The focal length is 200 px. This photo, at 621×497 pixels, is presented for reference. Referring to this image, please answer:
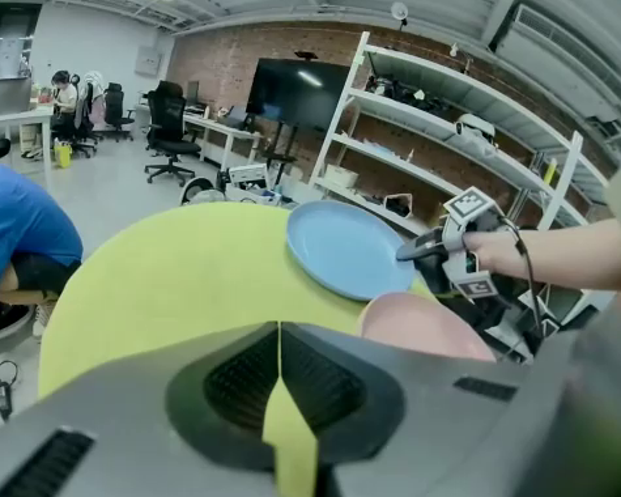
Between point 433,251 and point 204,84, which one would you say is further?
point 204,84

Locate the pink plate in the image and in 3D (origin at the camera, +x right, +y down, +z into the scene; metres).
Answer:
[425, 322], at (0.177, 0.115, 0.284)

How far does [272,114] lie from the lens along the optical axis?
1883 mm

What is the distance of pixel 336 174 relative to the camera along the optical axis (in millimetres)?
1720

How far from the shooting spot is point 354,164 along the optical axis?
2.13 metres

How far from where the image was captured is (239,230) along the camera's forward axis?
32.2 centimetres

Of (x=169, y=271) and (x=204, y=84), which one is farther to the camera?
(x=204, y=84)

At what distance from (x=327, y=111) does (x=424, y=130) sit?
0.94 meters

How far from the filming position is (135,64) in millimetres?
2054

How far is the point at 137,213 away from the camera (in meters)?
1.23

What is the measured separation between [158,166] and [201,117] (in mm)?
1306

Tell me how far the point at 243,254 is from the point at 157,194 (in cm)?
198.2

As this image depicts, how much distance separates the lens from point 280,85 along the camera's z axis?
5.604ft

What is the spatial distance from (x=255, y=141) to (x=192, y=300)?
2674 millimetres

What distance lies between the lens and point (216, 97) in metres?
2.51

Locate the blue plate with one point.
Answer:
[348,247]

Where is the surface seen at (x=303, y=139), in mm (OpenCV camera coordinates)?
(-52, -1380, 2273)

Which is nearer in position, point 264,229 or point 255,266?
point 255,266

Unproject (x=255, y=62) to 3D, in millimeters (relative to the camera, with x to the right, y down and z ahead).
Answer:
(-713, -2733, 2076)
